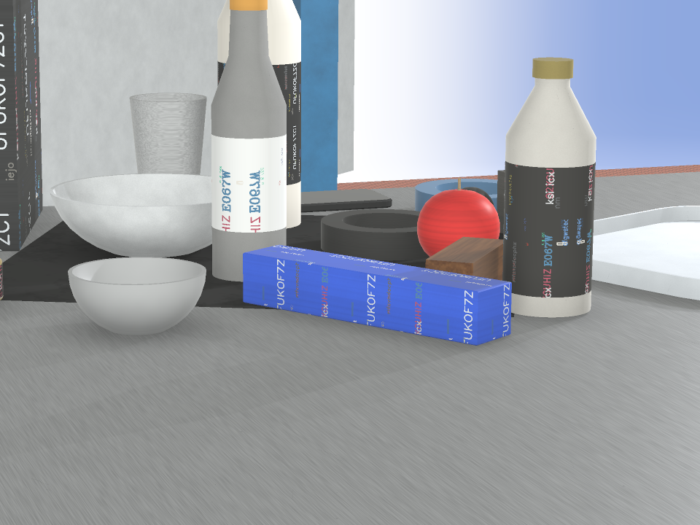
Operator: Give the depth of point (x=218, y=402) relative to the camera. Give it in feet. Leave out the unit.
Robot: 4.1
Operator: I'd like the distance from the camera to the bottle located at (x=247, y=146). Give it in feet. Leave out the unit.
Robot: 5.1
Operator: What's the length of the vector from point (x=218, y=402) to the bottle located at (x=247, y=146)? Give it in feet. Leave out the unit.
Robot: 1.2
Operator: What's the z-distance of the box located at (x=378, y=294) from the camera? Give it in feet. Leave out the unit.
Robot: 4.7
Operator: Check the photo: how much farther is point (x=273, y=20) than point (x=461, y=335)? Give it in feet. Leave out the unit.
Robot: 1.2
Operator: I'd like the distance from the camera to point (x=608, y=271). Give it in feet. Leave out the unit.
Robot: 5.2
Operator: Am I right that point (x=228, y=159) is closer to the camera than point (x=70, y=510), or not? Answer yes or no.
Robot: no
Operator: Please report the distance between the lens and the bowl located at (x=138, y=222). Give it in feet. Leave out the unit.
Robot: 5.3
